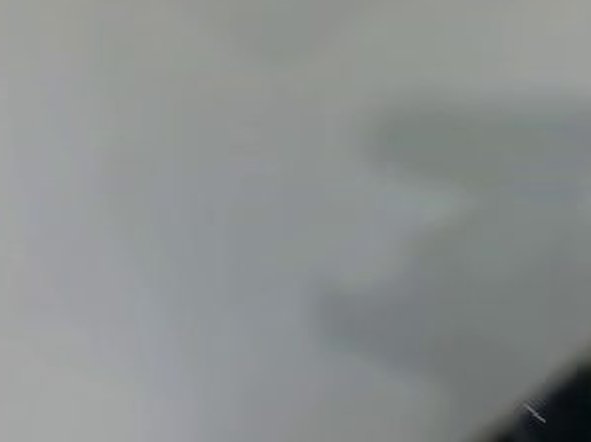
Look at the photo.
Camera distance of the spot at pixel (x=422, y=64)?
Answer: ~48.6 centimetres
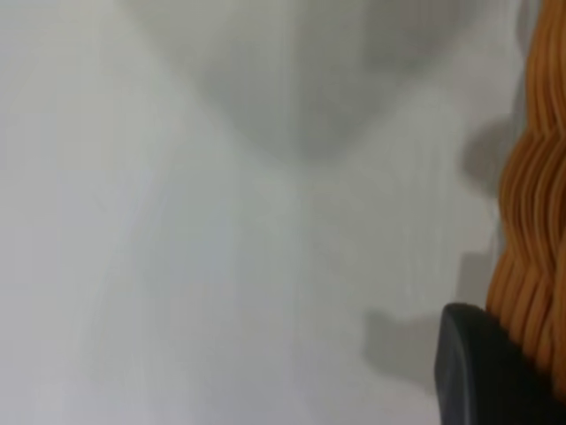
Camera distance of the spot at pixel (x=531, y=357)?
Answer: ~10.3 centimetres
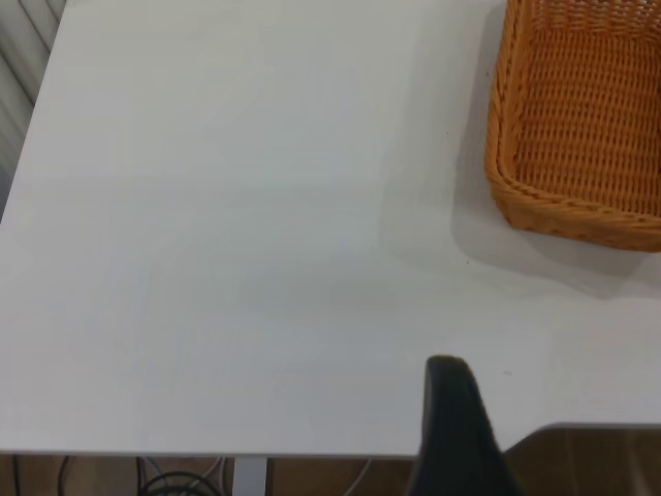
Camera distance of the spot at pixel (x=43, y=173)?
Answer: ~55.9 centimetres
